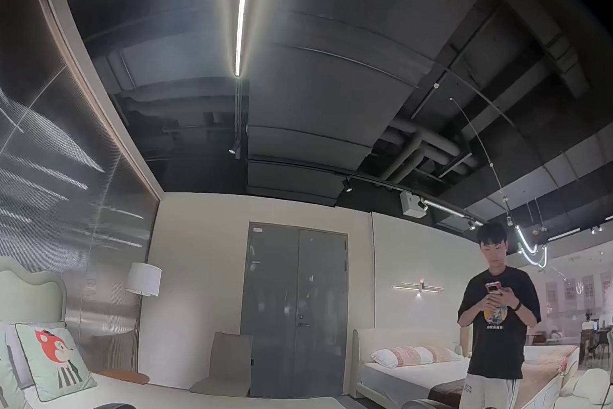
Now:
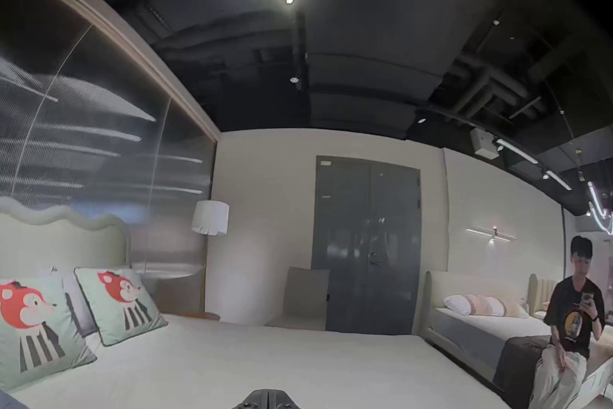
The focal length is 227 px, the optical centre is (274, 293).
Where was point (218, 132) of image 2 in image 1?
[161, 192]
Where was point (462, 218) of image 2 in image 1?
[388, 276]
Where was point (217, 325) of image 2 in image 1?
[143, 389]
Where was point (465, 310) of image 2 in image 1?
[392, 363]
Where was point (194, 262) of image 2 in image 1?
[129, 316]
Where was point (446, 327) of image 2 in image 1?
[375, 381]
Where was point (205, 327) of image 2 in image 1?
[132, 391]
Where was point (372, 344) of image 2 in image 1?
[284, 408]
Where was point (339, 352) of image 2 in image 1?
out of view
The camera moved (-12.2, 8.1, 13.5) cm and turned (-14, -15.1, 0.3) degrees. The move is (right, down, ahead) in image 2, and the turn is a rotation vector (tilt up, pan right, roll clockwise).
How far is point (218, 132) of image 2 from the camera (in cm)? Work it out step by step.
Same point in image 1: (161, 192)
Lens distortion: too large to triangulate
Estimated depth ≈ 259.8 cm
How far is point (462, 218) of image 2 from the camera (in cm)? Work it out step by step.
Same point in image 1: (388, 276)
Lens distortion: too large to triangulate
Estimated depth ≈ 231.3 cm
